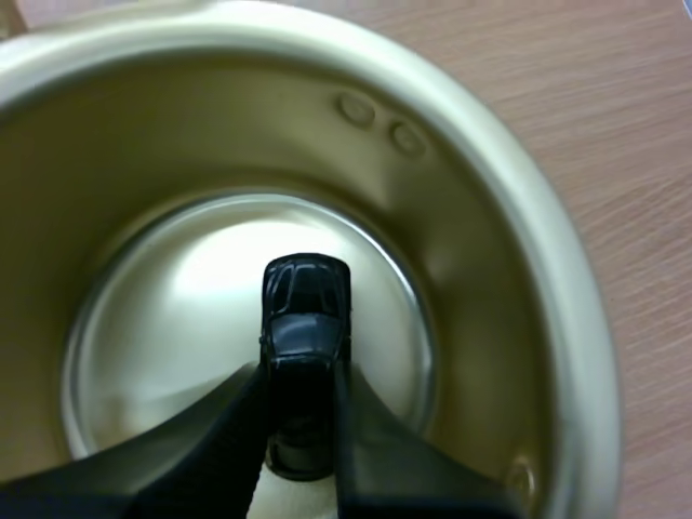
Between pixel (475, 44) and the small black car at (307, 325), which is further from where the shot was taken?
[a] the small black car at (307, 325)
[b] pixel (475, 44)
b
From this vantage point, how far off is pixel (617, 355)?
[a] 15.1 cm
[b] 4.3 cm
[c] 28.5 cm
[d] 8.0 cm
a
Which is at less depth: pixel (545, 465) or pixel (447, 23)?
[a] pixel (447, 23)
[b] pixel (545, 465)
b
